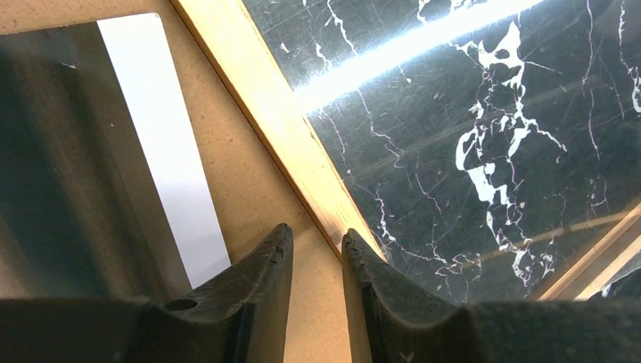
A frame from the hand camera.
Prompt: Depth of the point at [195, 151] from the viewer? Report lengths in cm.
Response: Roughly 13.5 centimetres.

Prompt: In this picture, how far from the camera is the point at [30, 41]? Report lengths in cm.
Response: Somewhere near 10.7 centimetres.

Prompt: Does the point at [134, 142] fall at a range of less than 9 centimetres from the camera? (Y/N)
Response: N

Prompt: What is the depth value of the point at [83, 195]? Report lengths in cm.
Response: Its depth is about 12.5 centimetres.

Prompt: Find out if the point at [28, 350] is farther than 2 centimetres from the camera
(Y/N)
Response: Y

